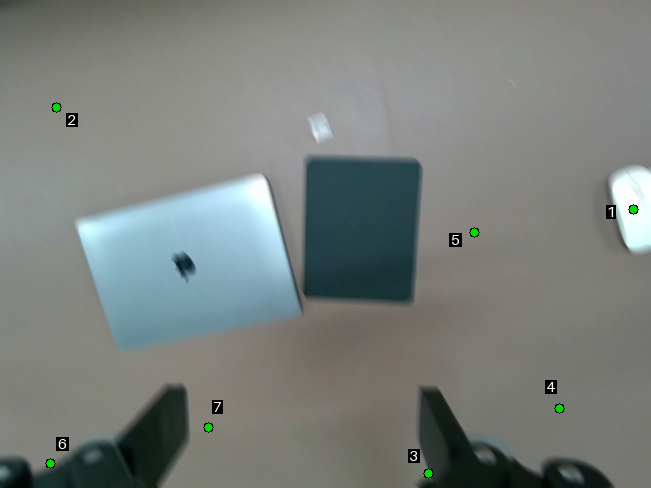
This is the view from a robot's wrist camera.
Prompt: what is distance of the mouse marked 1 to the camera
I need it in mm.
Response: 518 millimetres

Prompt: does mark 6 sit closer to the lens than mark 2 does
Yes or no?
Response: no

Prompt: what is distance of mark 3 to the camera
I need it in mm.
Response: 623 millimetres

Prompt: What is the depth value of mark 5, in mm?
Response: 559 millimetres

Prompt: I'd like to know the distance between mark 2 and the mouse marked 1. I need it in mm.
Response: 821 millimetres

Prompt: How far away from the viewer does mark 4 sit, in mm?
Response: 590 millimetres

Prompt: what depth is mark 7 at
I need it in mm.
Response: 639 millimetres

